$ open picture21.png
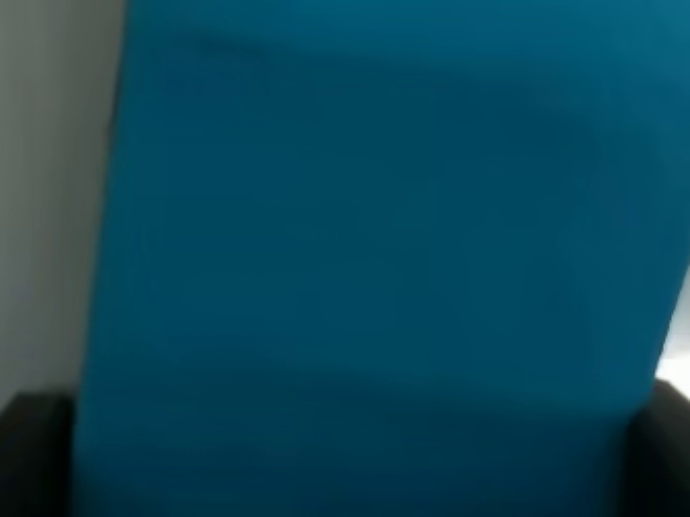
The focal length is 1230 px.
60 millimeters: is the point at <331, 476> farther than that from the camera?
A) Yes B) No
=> A)
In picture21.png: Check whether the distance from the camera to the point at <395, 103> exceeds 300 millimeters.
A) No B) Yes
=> A)
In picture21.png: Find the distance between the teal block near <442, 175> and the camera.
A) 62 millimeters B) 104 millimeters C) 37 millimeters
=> B)
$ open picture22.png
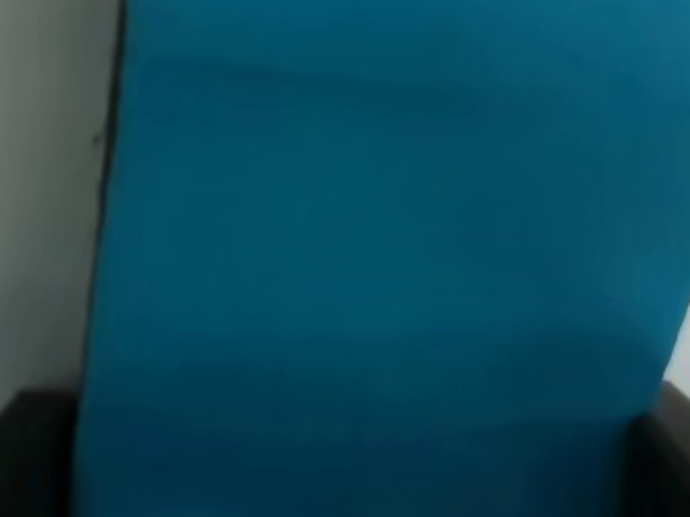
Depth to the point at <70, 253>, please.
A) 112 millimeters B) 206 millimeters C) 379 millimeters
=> A)
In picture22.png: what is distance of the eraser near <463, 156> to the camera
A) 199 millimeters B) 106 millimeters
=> B)
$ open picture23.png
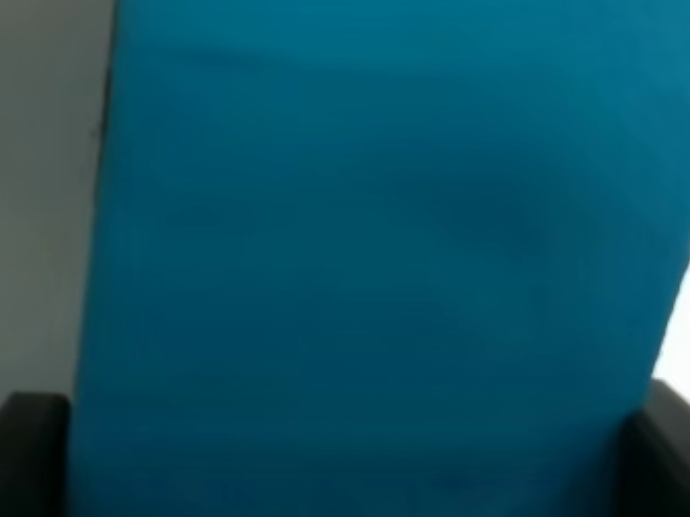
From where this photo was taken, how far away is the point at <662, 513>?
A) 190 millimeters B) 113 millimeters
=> B)
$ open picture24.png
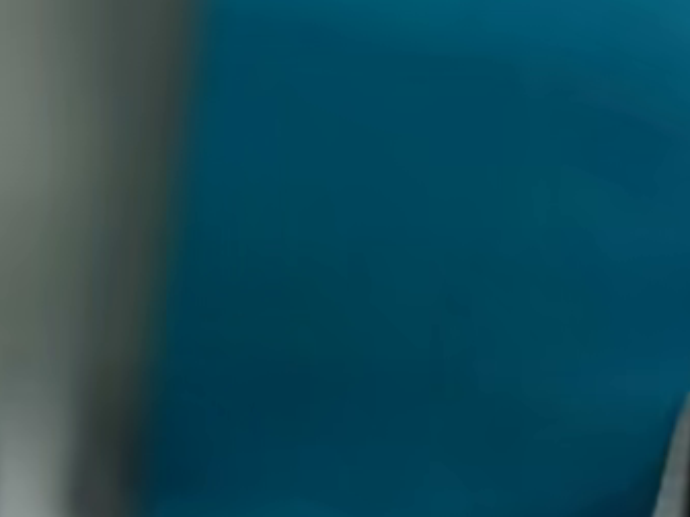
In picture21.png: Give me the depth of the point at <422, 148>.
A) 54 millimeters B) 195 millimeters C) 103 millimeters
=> C)
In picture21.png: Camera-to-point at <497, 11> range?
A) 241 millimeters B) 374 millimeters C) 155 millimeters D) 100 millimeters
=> D)
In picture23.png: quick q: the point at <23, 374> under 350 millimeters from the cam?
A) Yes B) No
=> A)
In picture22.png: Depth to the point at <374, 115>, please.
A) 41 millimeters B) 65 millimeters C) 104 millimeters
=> C)
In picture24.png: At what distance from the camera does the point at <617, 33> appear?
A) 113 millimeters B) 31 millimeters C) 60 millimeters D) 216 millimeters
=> A)
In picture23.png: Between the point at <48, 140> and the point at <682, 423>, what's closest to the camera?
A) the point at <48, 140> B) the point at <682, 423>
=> B)
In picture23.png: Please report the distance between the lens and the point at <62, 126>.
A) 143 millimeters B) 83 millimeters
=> A)
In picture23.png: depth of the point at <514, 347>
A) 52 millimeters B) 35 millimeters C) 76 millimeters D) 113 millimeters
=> D)
